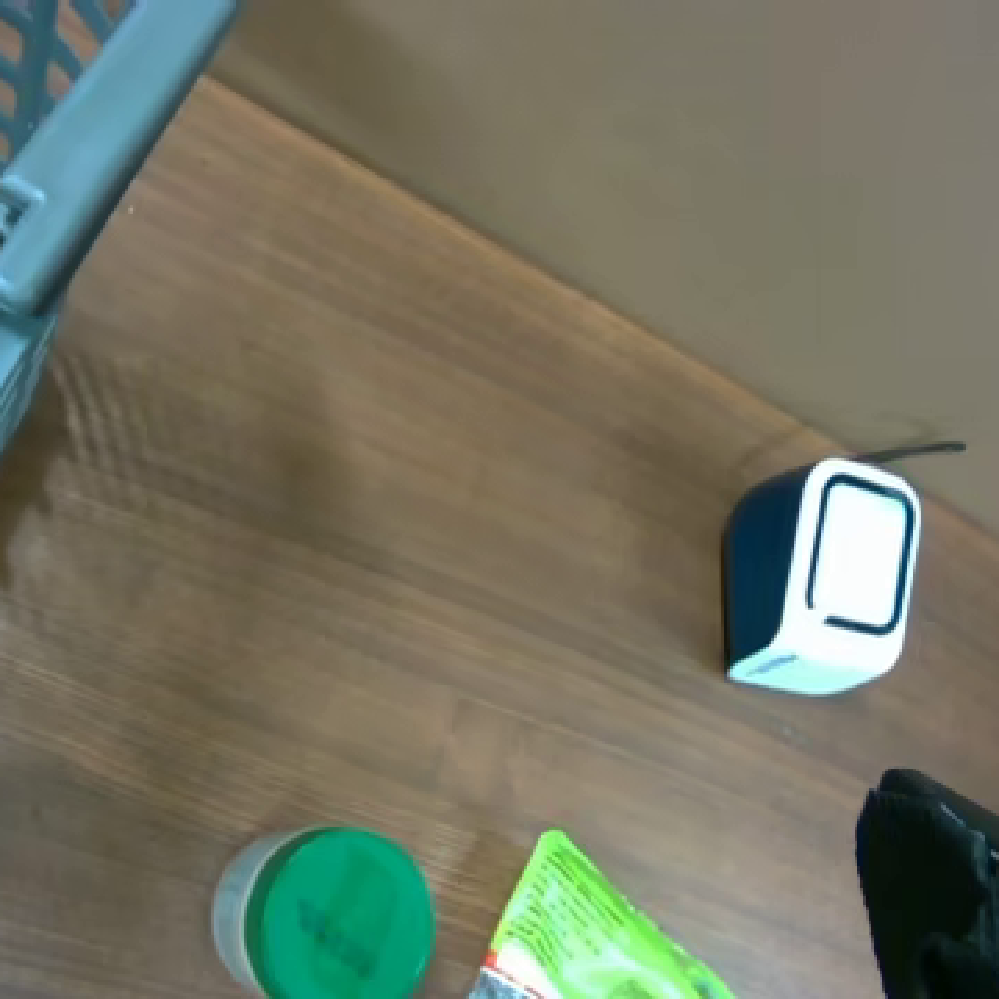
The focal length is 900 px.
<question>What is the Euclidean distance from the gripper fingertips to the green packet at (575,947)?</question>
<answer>0.370 m.</answer>
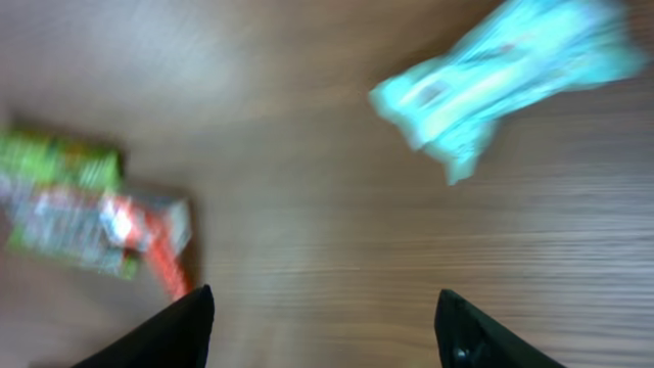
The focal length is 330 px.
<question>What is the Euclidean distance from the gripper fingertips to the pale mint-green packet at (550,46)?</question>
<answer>0.174 m.</answer>
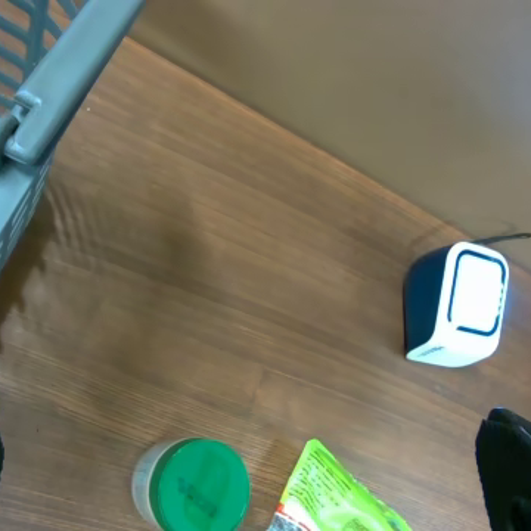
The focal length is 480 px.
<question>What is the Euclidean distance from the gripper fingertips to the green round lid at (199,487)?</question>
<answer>0.253 m.</answer>
